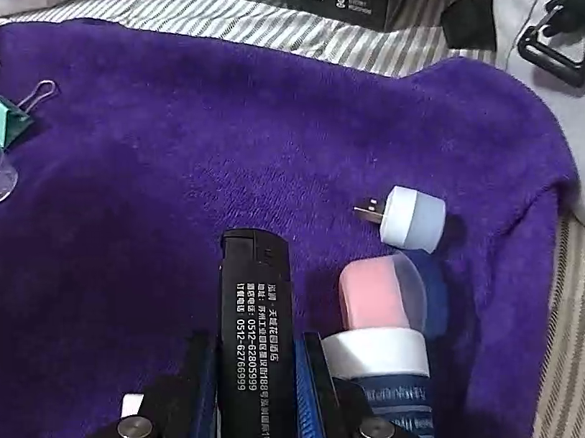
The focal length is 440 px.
To reach the black lighter, which way would the small white USB light need to slide across the image, right or left?
Answer: Left.
vertically in the picture, does the black lighter go down or up to reach the small white USB light?
Answer: Up.
Does the small white USB light measure narrower than 4cm?
Answer: Yes.
